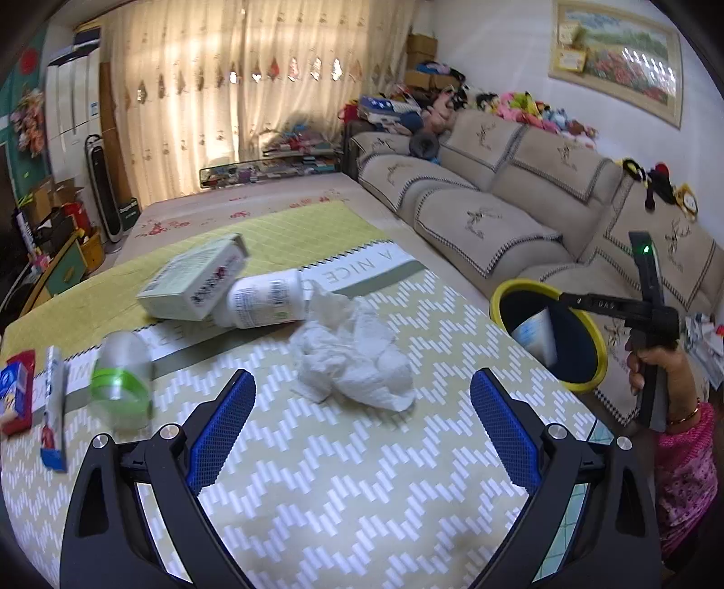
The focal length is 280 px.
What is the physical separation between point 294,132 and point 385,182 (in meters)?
1.290

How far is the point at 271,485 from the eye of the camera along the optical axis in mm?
147

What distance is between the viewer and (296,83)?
6.431ft

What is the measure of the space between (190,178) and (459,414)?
278.7 cm

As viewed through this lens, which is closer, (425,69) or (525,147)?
(525,147)

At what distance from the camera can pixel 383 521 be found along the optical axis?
0.446ft

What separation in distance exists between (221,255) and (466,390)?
0.234 m

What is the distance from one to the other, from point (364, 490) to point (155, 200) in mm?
2870

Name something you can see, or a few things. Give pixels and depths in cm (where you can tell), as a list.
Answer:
- patterned tablecloth (362, 499): 14.8 cm
- red-and-blue packet (16, 394)

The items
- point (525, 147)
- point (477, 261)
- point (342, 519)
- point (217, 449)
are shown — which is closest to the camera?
point (217, 449)

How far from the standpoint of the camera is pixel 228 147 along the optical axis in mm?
2142

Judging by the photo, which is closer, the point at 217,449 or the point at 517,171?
the point at 217,449

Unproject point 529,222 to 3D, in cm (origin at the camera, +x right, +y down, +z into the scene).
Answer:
(83.8, -37.5, 114.9)

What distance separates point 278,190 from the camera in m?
1.908

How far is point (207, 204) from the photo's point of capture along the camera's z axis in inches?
68.27

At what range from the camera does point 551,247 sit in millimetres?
1028

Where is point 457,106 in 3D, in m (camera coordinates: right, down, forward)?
(0.809, -1.584, 1.794)

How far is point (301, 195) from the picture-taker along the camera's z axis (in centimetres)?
184.8
